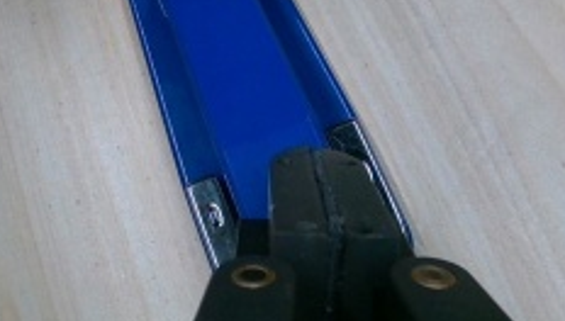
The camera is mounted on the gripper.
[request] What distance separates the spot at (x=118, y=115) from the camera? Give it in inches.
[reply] 6.9
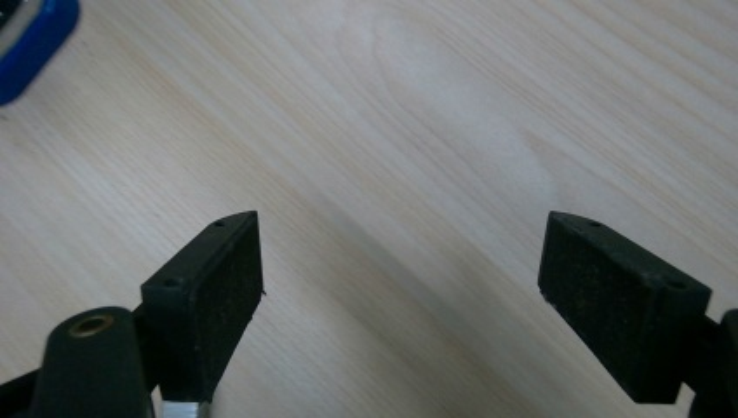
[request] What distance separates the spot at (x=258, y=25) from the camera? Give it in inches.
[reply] 5.8
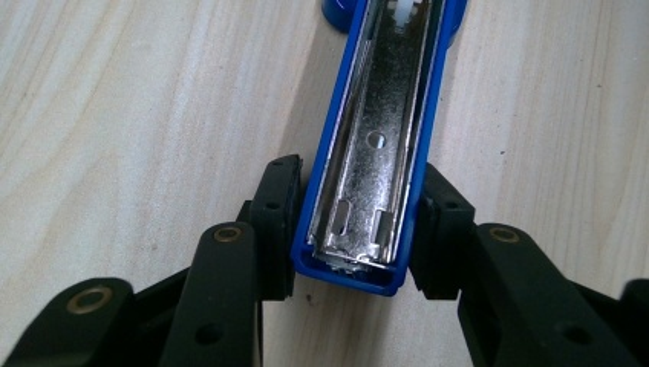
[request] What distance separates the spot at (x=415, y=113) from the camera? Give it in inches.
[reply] 3.3
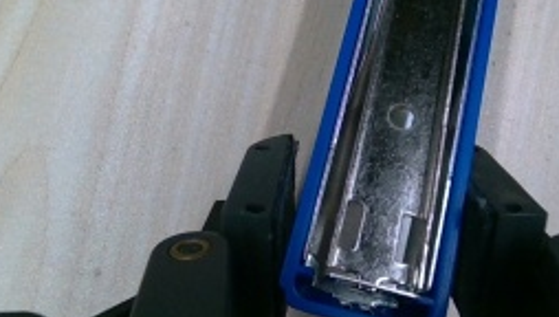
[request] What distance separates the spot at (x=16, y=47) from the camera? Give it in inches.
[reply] 5.1
